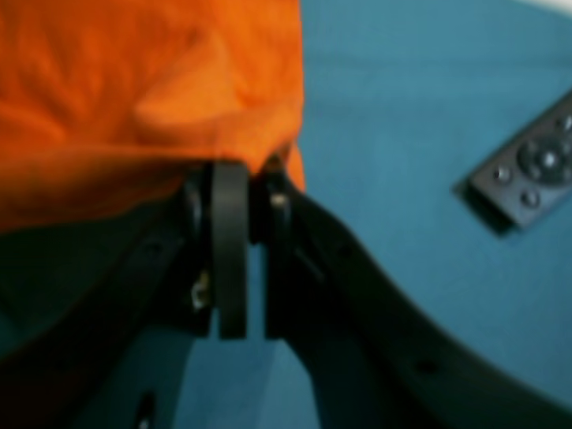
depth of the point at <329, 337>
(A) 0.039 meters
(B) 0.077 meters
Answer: B
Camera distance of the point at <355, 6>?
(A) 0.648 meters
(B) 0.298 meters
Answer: B
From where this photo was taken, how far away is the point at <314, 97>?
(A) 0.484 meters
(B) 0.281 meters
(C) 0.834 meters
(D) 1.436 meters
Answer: B
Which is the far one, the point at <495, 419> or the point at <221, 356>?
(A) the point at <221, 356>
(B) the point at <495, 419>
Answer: A
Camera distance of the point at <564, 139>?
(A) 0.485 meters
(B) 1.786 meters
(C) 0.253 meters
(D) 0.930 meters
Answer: C
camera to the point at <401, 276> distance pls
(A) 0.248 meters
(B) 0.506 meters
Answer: A
